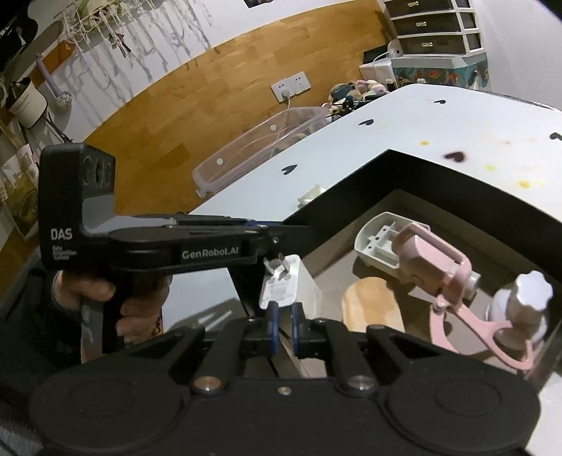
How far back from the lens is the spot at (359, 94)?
The camera is 91.6 cm from the spot at (359, 94).
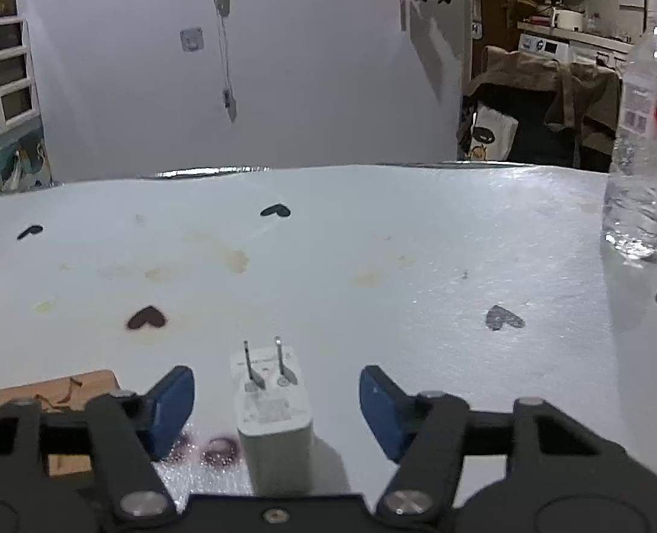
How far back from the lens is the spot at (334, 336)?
The camera is 26.9 cm from the spot at (334, 336).
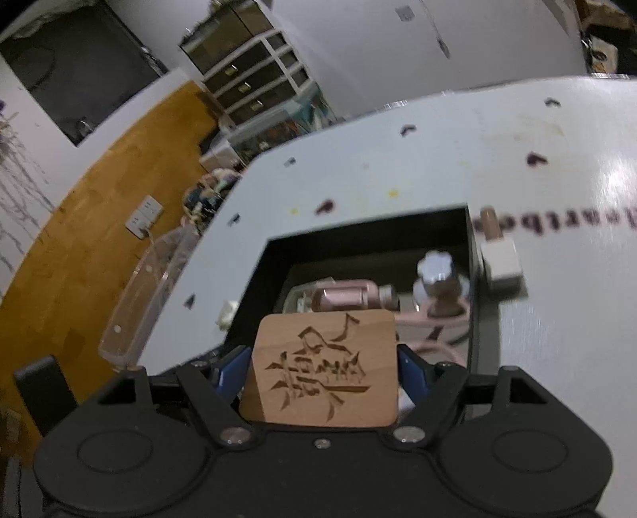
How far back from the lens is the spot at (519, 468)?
The camera is 3.8 cm from the spot at (519, 468).
